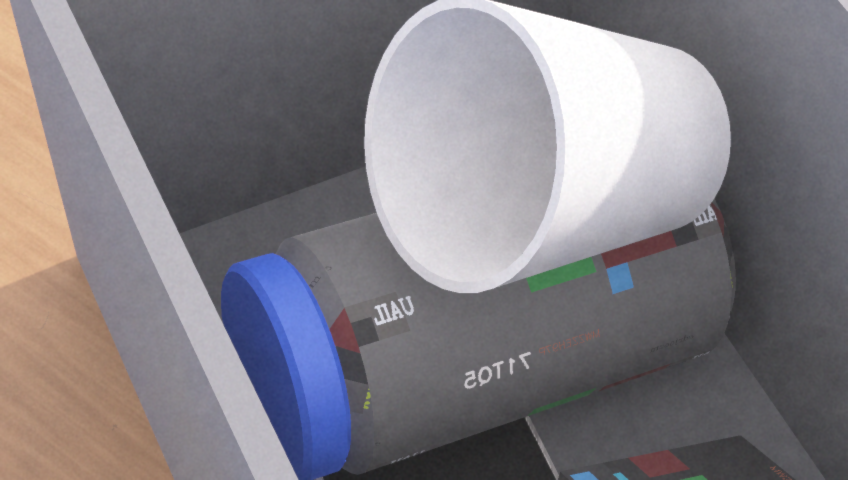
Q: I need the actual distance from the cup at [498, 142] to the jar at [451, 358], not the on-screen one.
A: Around 0.065 m, point to point.
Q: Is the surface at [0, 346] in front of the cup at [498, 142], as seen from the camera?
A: no
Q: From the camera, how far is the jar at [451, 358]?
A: I'd estimate 0.475 m.
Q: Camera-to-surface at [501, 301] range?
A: About 0.480 m.
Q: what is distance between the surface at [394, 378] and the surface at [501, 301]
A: About 0.040 m.
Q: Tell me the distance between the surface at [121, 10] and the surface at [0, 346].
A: Close to 0.138 m.
